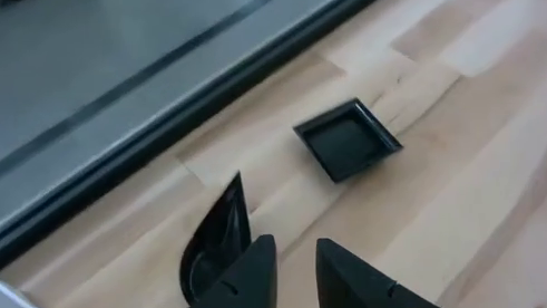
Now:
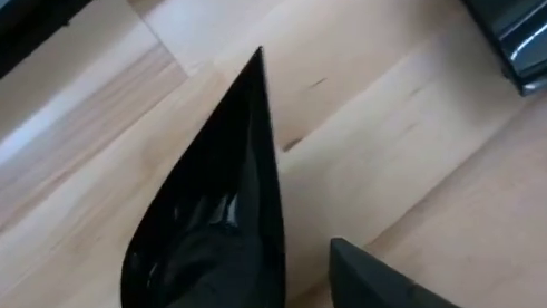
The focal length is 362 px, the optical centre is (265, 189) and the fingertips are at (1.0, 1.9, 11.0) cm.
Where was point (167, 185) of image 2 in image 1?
[198, 231]
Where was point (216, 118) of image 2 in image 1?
[221, 200]
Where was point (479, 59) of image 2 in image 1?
[324, 174]
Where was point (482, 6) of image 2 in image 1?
[320, 154]
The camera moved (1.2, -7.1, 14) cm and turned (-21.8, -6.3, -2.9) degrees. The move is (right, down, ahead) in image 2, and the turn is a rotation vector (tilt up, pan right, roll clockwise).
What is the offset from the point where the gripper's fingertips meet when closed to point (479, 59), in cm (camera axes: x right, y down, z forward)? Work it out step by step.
Match in image 1: (324, 174)
Lens distortion: small
Corrected for the turn = (324, 174) rotated by (21.8, 6.3, 2.9) degrees = (379, 29)
Parallax in x = 379 - 479 = -100 px
Pixels from centre = 379 - 265 = 114 px
Depth = (focal length * move right - pixels from centre * move ahead) / parallax = (362 * 1.2 - 114 * 14) / (-100) = (434.4 - 1596) / (-100) = -1161.6 / (-100) = 11.6 cm
Right of the camera = (x - centre x) * depth / focal length = (479 - 265) * 11.6 / 362 = 6.9 cm
Down from the camera = (y - centre y) * depth / focal length = (59 - 189) * 11.6 / 362 = -4.2 cm
Offset = (right, down, depth) - fingertips = (6.9, -4.2, 11.6) - (1.0, 1.9, 11.0) = (5.9, -6.1, 0.6) cm
Would closing now pinch that exact spot? no
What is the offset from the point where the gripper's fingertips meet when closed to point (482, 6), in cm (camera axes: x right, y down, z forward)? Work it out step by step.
Match in image 1: (320, 154)
Lens distortion: small
Corrected for the turn = (320, 154) rotated by (21.8, 6.3, 2.9) degrees = (377, 3)
Parallax in x = 377 - 482 = -105 px
Pixels from centre = 377 - 265 = 112 px
Depth = (focal length * move right - pixels from centre * move ahead) / parallax = (362 * 1.2 - 112 * 14) / (-105) = (434.4 - 1568) / (-105) = -1133.6 / (-105) = 10.8 cm
Right of the camera = (x - centre x) * depth / focal length = (482 - 265) * 10.8 / 362 = 6.5 cm
Down from the camera = (y - centre y) * depth / focal length = (6 - 189) * 10.8 / 362 = -5.5 cm
Offset = (right, down, depth) - fingertips = (6.5, -5.5, 10.8) - (1.0, 1.9, 11.0) = (5.5, -7.4, -0.2) cm
Would closing now pinch that exact spot? no
